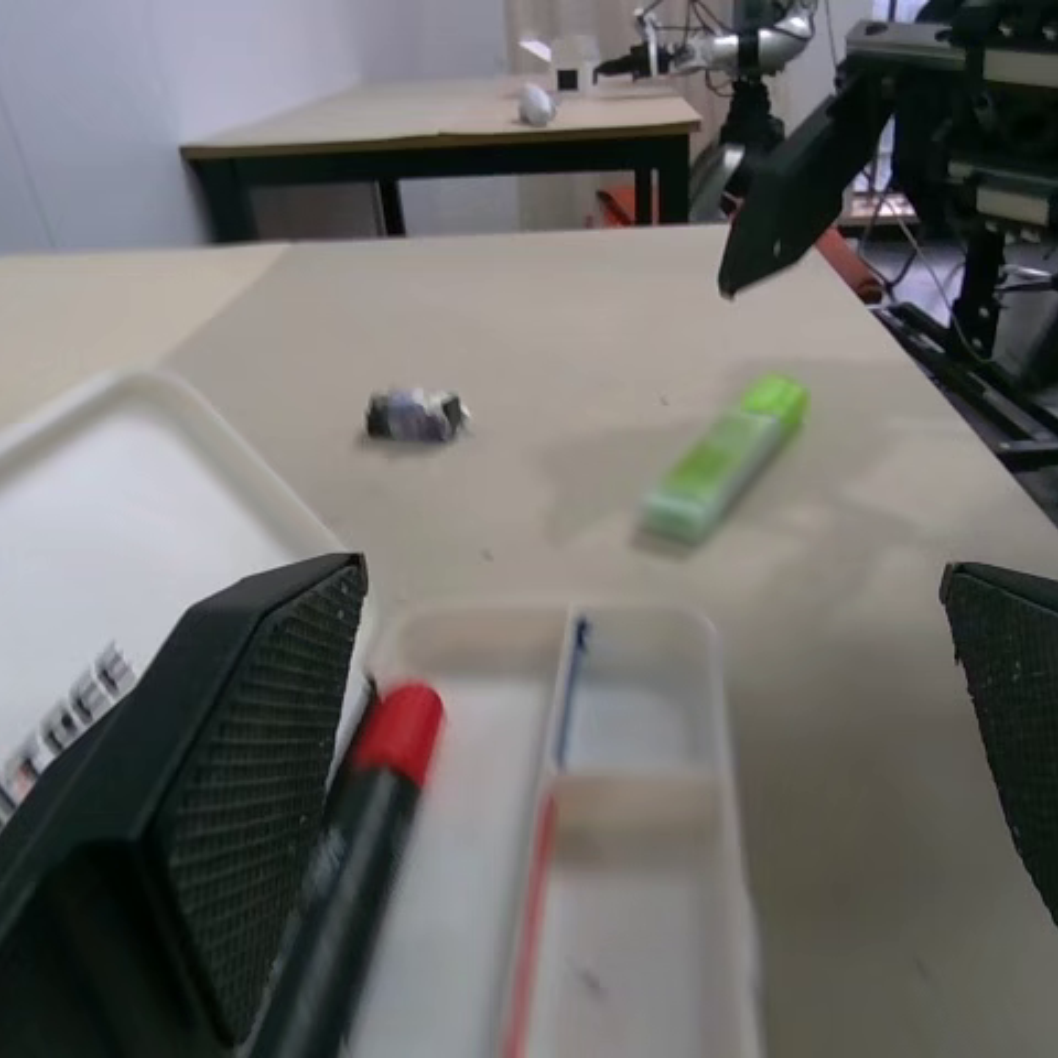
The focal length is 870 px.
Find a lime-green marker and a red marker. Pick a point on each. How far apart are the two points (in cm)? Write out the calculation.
Lime-green marker: at (691, 501), depth ~ 29.2 cm
Red marker: at (382, 776), depth ~ 18.7 cm
Gap in the image plane ~ 10.0 cm
Depth gap = 29.2 - 18.7 = 10.5 cm
Straight-line distance = sqrt(gap in the image plane**2 + depth gap**2) = sqrt(10.0**2 + 10.5**2) = 14.5 cm
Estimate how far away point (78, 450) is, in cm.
17.6
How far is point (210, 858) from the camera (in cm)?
6.3
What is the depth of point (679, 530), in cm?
29.2
